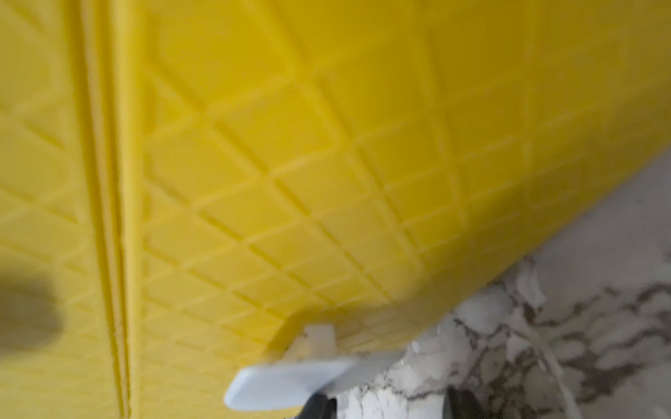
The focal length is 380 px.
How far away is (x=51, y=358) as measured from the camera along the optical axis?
8.9 cm

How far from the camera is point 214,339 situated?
3.35 inches

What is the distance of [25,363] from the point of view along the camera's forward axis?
89mm

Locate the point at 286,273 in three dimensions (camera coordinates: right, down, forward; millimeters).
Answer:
(-8, 10, 69)

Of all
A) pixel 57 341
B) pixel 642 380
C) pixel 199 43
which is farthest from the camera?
pixel 57 341

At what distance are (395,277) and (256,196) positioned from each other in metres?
0.036

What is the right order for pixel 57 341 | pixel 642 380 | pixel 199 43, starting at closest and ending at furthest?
pixel 199 43 < pixel 642 380 < pixel 57 341

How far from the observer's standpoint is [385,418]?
13.3cm

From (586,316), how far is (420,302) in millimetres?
34

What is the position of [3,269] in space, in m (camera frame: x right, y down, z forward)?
(-0.048, 0.008, 0.062)

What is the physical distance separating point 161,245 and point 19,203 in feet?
0.055

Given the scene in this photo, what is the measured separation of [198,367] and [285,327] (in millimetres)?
26

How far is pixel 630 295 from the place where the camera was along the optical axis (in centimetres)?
6.2

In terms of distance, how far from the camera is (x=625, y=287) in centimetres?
6.3

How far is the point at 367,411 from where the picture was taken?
0.476 ft

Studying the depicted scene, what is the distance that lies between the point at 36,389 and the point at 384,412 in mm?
98

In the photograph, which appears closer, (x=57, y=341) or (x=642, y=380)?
(x=642, y=380)

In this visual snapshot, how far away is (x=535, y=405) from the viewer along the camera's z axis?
0.258 feet

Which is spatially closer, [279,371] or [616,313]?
[616,313]

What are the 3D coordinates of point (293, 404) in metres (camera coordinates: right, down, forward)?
(-0.011, 0.052, 0.113)

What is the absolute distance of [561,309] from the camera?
74 millimetres

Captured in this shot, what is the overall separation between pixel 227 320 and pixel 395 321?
40 millimetres

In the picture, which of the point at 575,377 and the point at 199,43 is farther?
the point at 575,377
